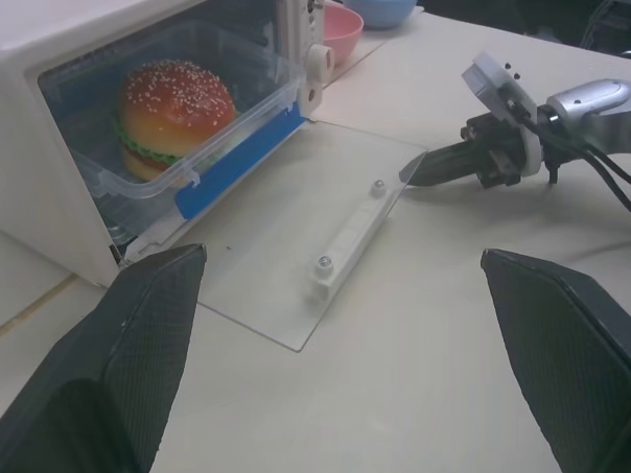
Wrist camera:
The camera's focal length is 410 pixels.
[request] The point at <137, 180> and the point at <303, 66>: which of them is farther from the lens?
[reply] point at <303, 66>
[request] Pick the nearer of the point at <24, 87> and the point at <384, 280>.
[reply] point at <24, 87>
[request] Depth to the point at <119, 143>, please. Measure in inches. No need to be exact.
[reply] 12
